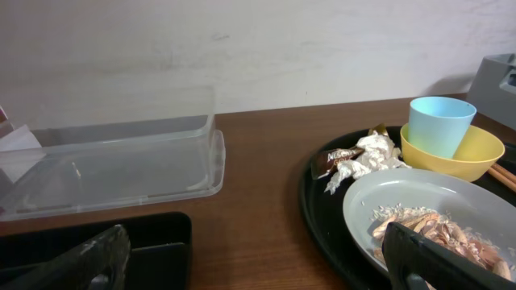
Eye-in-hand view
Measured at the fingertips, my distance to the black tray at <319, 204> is 26 centimeters.
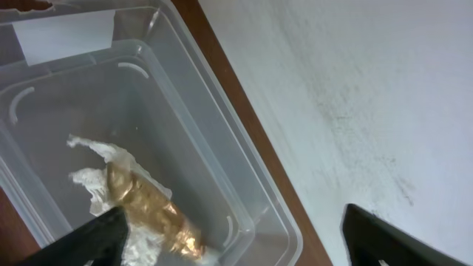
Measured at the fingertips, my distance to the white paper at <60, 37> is 24 centimeters.
